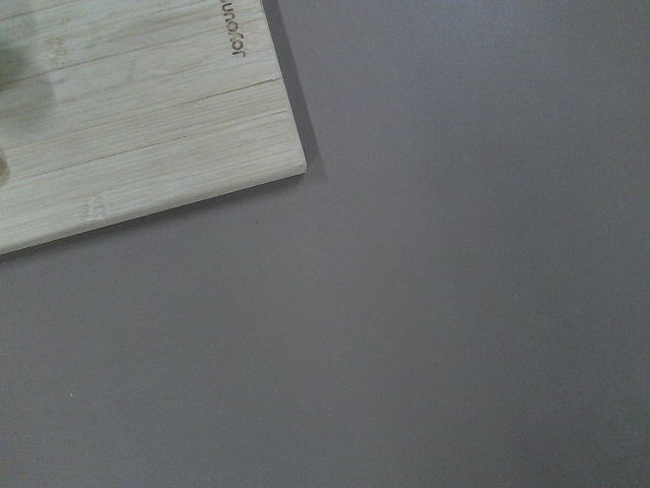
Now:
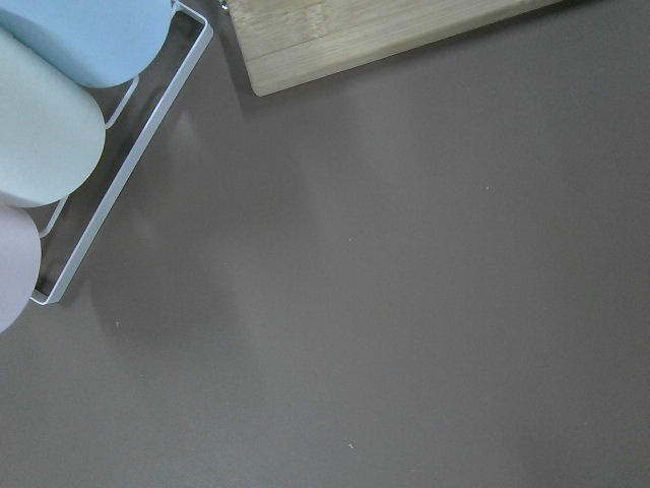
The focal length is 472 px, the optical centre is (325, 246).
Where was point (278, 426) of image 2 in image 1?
out of view
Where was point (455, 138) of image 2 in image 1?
[44, 343]
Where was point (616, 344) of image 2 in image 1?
out of view
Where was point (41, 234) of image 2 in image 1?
out of view
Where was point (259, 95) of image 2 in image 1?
out of view
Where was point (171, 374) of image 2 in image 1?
out of view
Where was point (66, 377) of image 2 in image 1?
out of view
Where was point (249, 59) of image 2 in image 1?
out of view
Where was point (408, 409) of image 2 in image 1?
out of view
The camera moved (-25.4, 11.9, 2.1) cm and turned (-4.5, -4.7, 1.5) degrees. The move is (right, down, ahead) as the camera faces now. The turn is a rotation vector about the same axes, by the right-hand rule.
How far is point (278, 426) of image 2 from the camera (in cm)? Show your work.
Same point in image 1: out of view, so can't triangulate
Estimated depth ≈ 33.4 cm
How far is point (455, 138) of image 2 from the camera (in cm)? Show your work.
Same point in image 1: (44, 343)
Lens distortion: small
With the camera's turn undone = (44, 343) rotated by (4.5, 4.7, -1.5) degrees = (99, 308)
Shift in x = 99 - 455 = -356 px
Pixels from centre = 99 - 325 = -226 px
Depth = (focal length × move right - pixels from centre × move ahead) / shift = (472 × (-25.4) - (-226) × 2.1) / (-356) = (-11988.8 - (-474.6)) / (-356) = -11514.2 / (-356) = 32.3 cm
